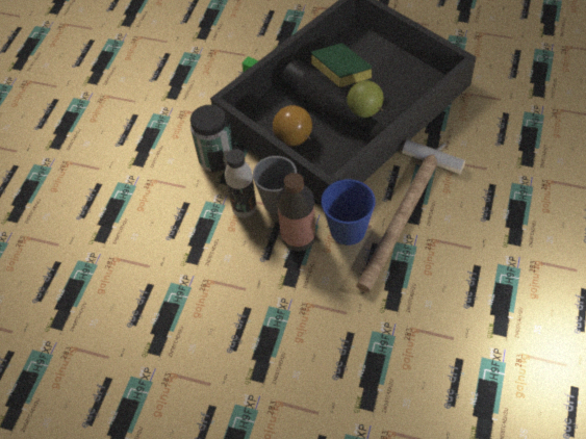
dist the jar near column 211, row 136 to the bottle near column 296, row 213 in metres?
0.23 m

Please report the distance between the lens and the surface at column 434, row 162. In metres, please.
1.38 m

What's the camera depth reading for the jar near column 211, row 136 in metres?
1.34 m

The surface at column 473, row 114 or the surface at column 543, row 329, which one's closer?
the surface at column 543, row 329

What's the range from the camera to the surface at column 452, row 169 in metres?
1.38 m

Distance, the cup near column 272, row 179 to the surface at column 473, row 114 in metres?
0.41 m

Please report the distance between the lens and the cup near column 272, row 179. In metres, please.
1.36 m

